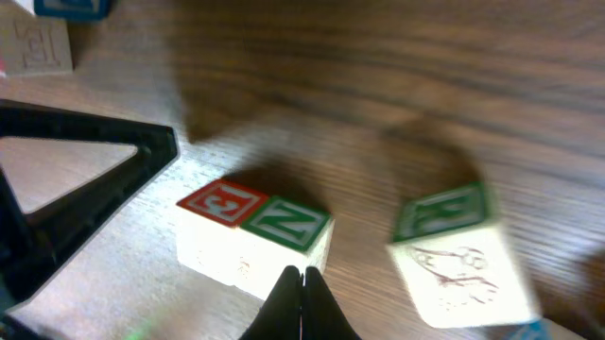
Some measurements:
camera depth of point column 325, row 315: 6 cm
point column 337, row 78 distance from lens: 11 cm
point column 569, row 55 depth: 8 cm
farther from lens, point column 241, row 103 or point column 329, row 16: Point column 241, row 103
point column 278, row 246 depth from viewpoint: 11 cm
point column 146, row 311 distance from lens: 23 cm
